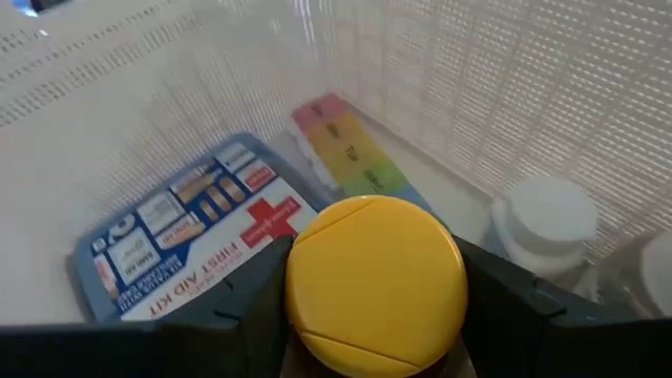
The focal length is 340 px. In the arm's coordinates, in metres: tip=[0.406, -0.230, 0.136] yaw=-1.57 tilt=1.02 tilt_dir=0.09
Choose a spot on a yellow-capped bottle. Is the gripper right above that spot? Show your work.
Yellow-capped bottle: at (376, 281)
Spot straight below the gripper: (375, 249)
Gap right in the image ≈ 0.001 m
Gap up in the image ≈ -0.020 m
Image right, in the arm's axes = (cos(yaw), sin(yaw)) = (cos(-1.57), sin(-1.57)) = (0.001, -1.000)
Image up, in the arm's axes = (-sin(yaw), cos(yaw)) = (1.000, 0.001)
Move = gap right · image right + gap up · image up = 0.001 · (0.001, -1.000) + (-0.020) · (1.000, 0.001) = (-0.020, -0.001) m
New position = tip + move = (0.406, -0.230) + (-0.020, -0.001) = (0.386, -0.231) m
Distance to move = √((-0.020)² + (-0.001)²) = 0.02002 m
Lined up (within 0.02 m)? 0.02002 ≥ 0.02, so no
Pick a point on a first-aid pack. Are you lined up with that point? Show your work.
First-aid pack: at (189, 247)
Spot straight below the gripper: (375, 249)
Gap right in the image ≈ -0.125 m
Gap up in the image ≈ 0.055 m
Image right, in the arm's axes = (cos(yaw), sin(yaw)) = (cos(-1.57), sin(-1.57)) = (0.001, -1.000)
Image up, in the arm's axes = (-sin(yaw), cos(yaw)) = (1.000, 0.001)
Move = gap right · image right + gap up · image up = -0.125 · (0.001, -1.000) + 0.055 · (1.000, 0.001) = (0.055, 0.125) m
New position = tip + move = (0.406, -0.230) + (0.055, 0.125) = (0.461, -0.105) m
Distance to move = √(0.055² + 0.125²) = 0.137 m
Lined up (within 0.02 m)? 0.137 ≥ 0.02, so no
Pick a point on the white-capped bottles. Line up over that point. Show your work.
White-capped bottles: at (547, 223)
Spot straight below the gripper: (375, 249)
Gap right in the image ≈ 0.084 m
Gap up in the image ≈ 0.038 m
Image right, in the arm's axes = (cos(yaw), sin(yaw)) = (cos(-1.57), sin(-1.57)) = (0.001, -1.000)
Image up, in the arm's axes = (-sin(yaw), cos(yaw)) = (1.000, 0.001)
Move = gap right · image right + gap up · image up = 0.084 · (0.001, -1.000) + 0.038 · (1.000, 0.001) = (0.038, -0.084) m
New position = tip + move = (0.406, -0.230) + (0.038, -0.084) = (0.444, -0.314) m
Distance to move = √(0.038² + (-0.084)²) = 0.092 m
Lined up before moving (within 0.02 m)? 0.092 ≥ 0.02, so no
